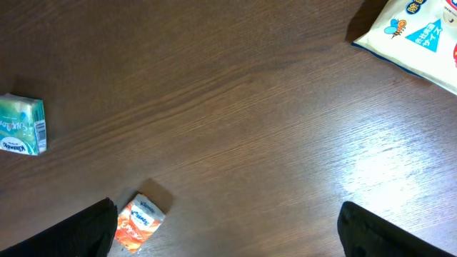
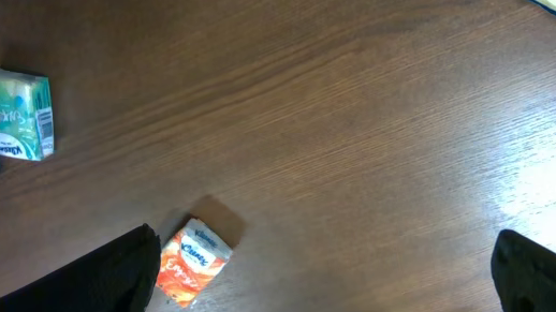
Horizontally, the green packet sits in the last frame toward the left.
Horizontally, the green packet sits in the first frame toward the left.
